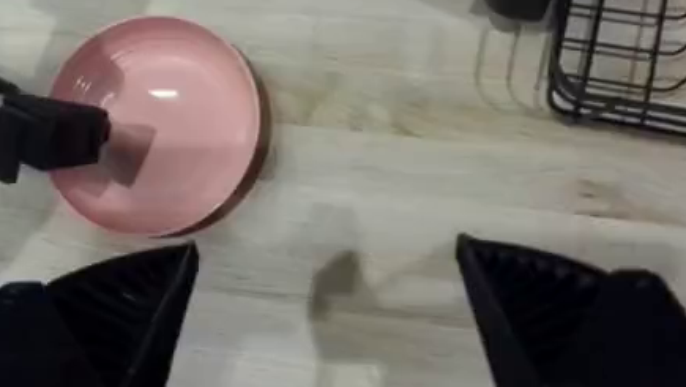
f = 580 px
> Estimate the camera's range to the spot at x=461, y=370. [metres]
0.417 m
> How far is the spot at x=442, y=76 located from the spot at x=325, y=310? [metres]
0.200 m
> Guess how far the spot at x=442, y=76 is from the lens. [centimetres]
44.9 cm
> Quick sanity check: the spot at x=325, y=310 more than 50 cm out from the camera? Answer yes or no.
No
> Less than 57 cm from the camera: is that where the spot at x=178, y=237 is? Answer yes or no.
Yes
